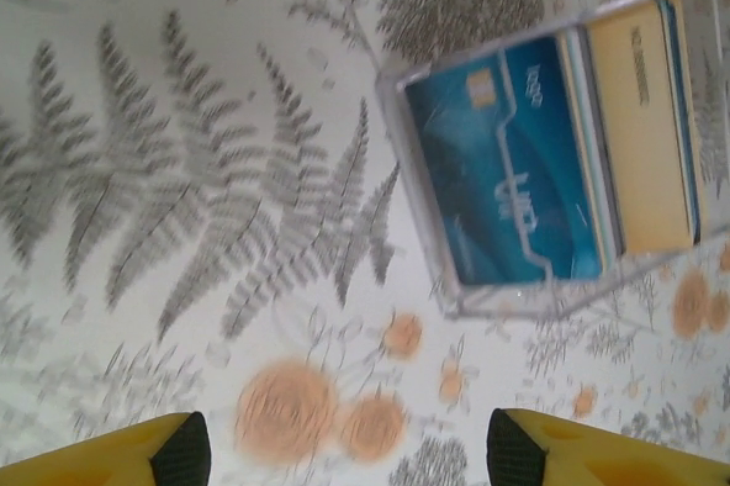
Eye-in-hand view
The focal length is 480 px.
the card holder at <523, 144> separation from fingertips (meters) = 0.118
